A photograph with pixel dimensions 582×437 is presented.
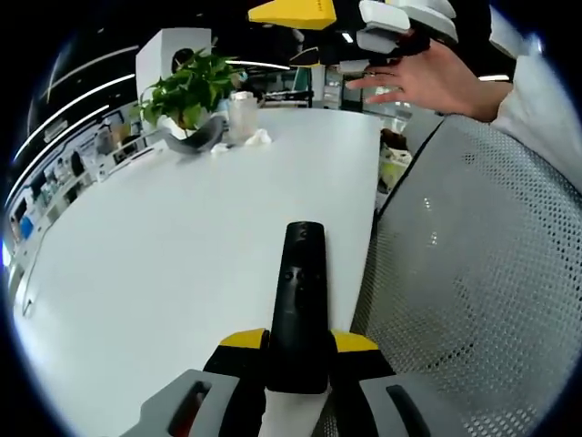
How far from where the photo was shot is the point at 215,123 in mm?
444

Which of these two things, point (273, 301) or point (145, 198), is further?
point (145, 198)

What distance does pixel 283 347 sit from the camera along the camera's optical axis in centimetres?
9.7

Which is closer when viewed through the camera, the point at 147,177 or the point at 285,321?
the point at 285,321

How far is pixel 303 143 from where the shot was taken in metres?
0.45

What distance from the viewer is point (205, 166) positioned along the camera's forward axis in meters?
0.36

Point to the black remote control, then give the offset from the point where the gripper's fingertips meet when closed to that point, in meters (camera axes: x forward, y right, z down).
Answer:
[300,305], offset (-0.012, 0.002, -0.007)

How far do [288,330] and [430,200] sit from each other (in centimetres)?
16.4

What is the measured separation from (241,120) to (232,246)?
396 mm

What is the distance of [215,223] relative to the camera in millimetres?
218

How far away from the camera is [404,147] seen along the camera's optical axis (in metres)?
0.94

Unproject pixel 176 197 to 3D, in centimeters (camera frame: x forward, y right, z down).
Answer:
(27.1, -20.9, -6.2)

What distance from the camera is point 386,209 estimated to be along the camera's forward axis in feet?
0.73

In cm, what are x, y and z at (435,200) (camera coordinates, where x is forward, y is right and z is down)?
(14.4, 12.3, -3.0)

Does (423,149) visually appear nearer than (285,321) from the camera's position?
No

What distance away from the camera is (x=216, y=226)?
0.706 feet

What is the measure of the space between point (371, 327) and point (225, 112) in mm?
585

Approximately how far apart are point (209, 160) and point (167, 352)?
39.8 centimetres
